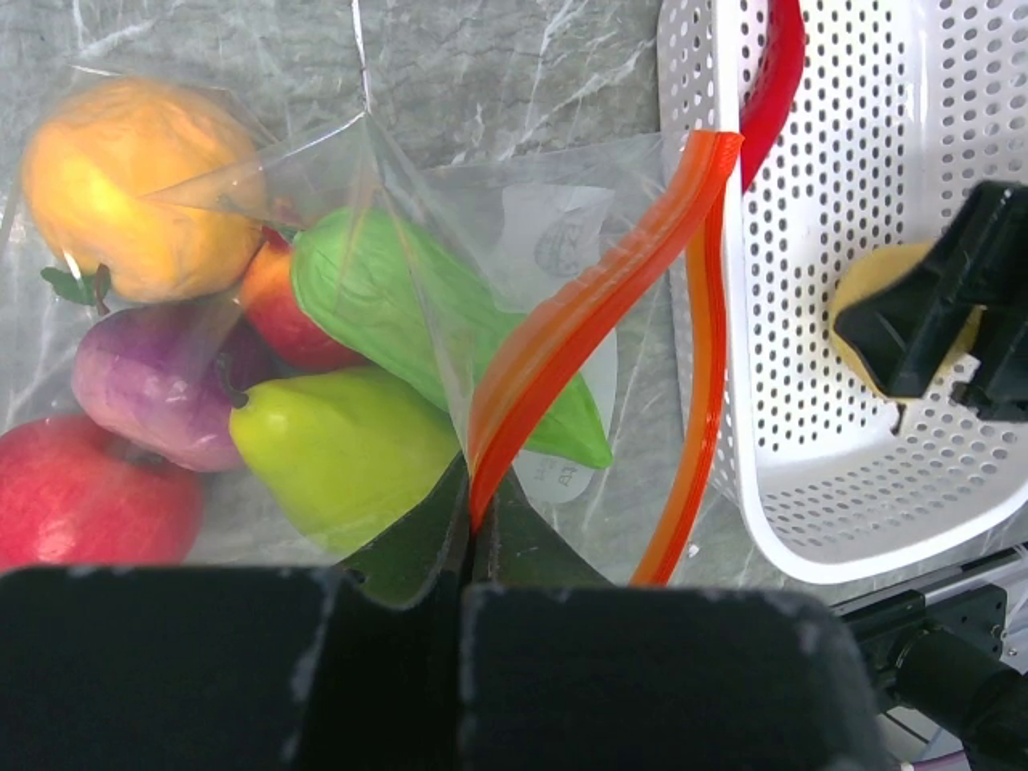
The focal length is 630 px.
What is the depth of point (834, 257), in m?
0.39
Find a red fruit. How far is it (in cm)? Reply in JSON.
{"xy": [81, 501], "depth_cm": 21.3}
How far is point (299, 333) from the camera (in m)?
0.23
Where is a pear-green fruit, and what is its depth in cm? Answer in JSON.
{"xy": [347, 445], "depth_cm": 20.9}
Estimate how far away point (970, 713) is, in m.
0.41
